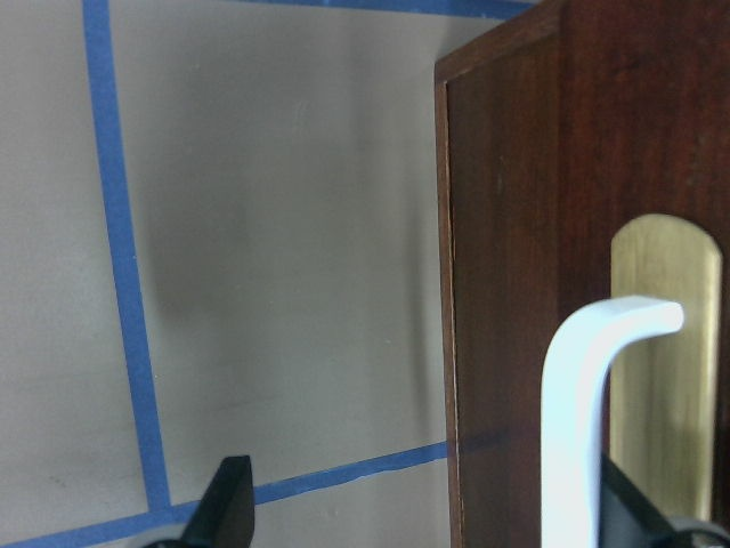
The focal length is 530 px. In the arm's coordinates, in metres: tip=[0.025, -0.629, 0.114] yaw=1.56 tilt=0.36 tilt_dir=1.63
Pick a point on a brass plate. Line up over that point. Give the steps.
Brass plate: at (667, 377)
Where the gripper would land: (313, 371)
Offset right in the image: about 0.056 m
Offset up in the image: about 0.032 m
Image right, in the arm's axes = (cos(yaw), sin(yaw)) = (cos(1.56), sin(1.56)) = (0.011, 1.000)
Image up, in the arm's axes = (-sin(yaw), cos(yaw)) = (-1.000, 0.011)
Move = offset right * image right + offset up * image up = 0.056 * (0.011, 1.000) + 0.032 * (-1.000, 0.011) = (-0.031, 0.056) m
New position = tip + move = (0.025, -0.629) + (-0.031, 0.056) = (-0.006, -0.573) m
Length of the move = sqrt((-0.031)^2 + 0.056^2) = 0.064 m
Lined up before the move (within 0.02 m)? 0.064 >= 0.02, so no
